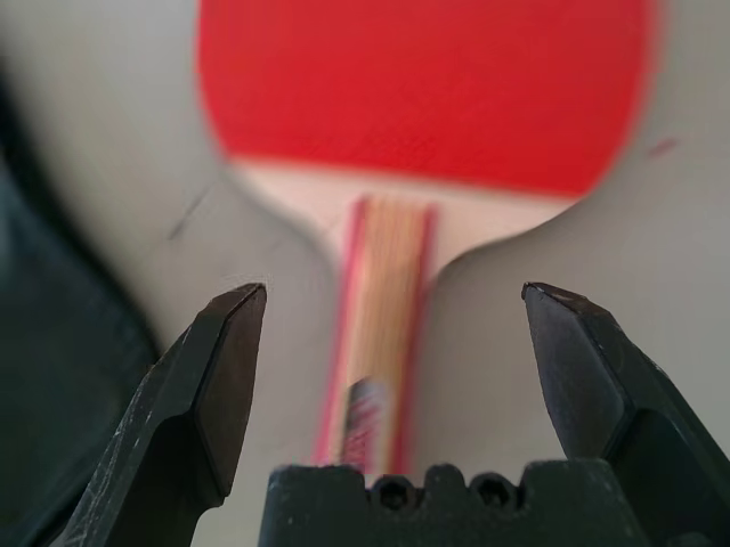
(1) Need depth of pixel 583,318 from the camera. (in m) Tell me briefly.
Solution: 0.095 metres or so.
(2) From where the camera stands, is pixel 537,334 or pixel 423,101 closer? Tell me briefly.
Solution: Pixel 537,334 is in front.
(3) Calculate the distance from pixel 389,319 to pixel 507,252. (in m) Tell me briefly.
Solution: Just about 0.051 metres.
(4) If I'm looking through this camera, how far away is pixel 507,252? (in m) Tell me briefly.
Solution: I'd estimate 0.154 metres.
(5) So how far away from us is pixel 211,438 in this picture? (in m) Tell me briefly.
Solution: Close to 0.076 metres.
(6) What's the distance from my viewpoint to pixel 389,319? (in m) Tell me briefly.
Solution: The depth is 0.134 metres.
